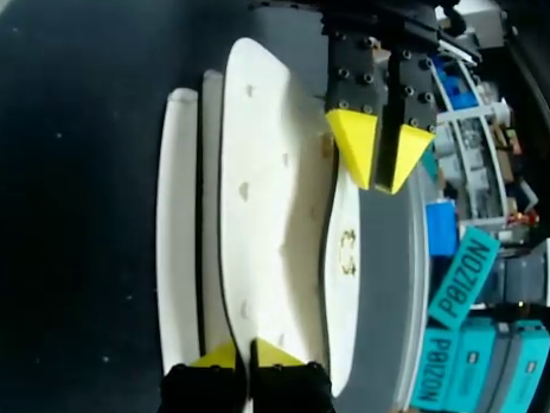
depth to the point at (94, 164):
0.099 m
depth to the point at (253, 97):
0.114 m
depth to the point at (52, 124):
0.083 m
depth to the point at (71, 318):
0.077 m
